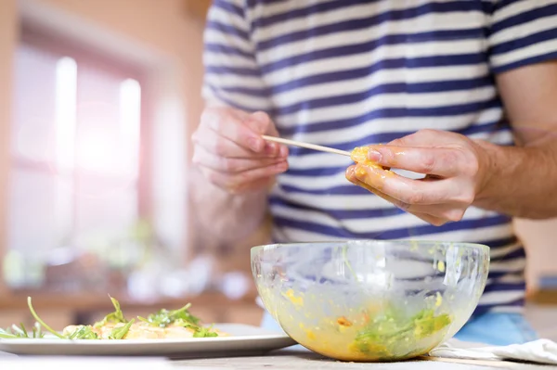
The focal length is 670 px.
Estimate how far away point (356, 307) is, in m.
0.510
